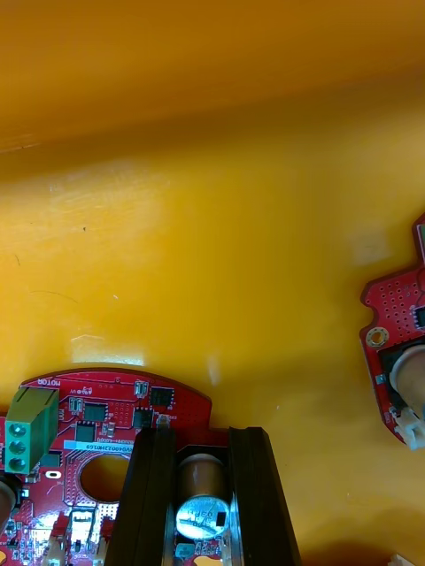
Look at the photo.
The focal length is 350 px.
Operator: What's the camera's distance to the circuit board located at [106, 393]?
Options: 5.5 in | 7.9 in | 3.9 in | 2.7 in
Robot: 3.9 in
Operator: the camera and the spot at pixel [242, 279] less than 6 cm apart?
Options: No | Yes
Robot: No
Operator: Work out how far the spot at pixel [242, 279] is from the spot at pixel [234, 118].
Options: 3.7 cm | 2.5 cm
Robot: 3.7 cm
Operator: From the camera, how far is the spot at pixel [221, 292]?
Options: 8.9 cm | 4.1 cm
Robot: 8.9 cm
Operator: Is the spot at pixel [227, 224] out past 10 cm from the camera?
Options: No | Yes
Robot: No
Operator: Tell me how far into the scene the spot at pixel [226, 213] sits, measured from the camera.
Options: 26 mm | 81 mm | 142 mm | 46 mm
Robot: 81 mm
